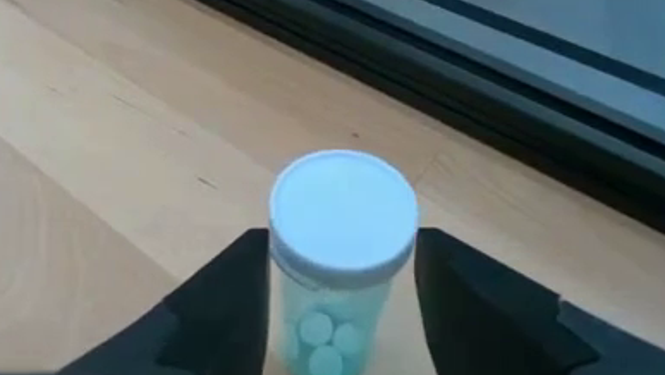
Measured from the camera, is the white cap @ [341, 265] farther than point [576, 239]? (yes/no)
no
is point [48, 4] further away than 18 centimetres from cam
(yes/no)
yes
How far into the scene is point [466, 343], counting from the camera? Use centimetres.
9 centimetres
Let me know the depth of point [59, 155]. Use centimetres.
18 centimetres
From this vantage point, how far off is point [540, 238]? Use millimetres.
170 millimetres
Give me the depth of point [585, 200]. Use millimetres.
179 millimetres
